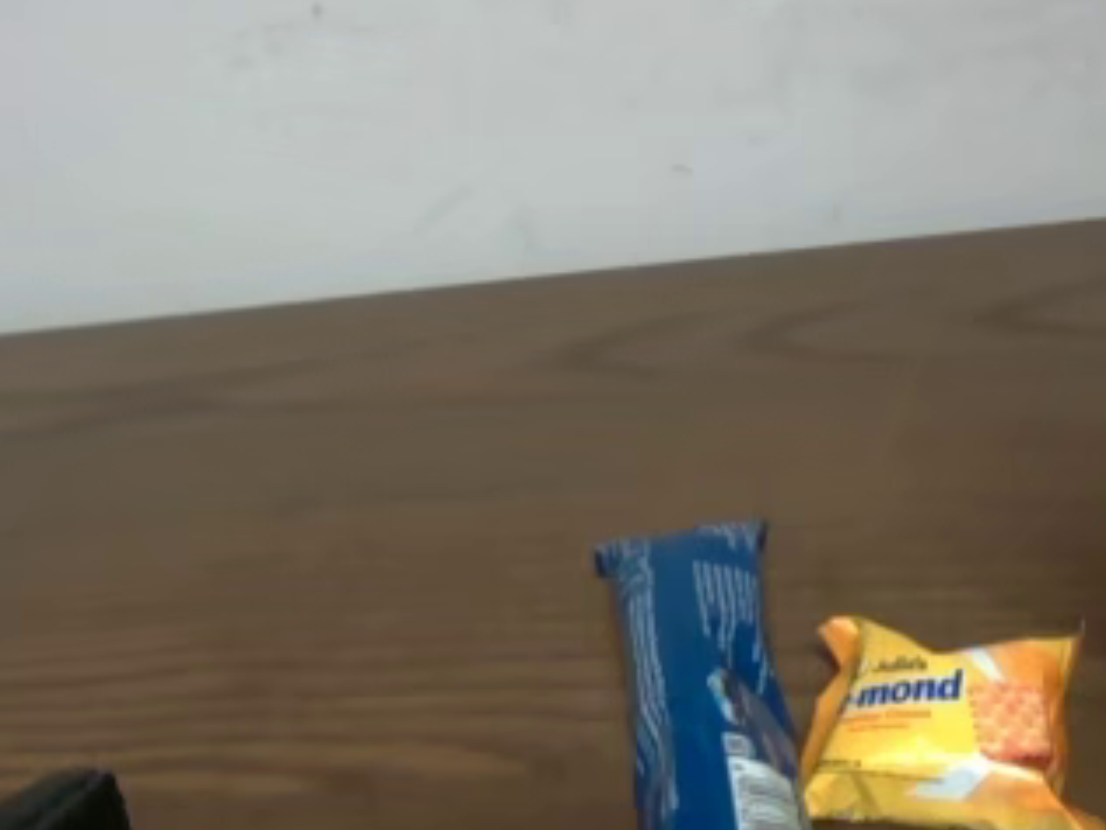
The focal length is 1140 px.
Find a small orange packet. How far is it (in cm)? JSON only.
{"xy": [950, 744], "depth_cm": 27.6}
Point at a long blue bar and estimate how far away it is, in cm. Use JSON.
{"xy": [726, 800], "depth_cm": 25.2}
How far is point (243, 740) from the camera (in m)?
0.340
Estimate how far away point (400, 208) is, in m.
0.605
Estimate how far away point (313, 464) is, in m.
0.471
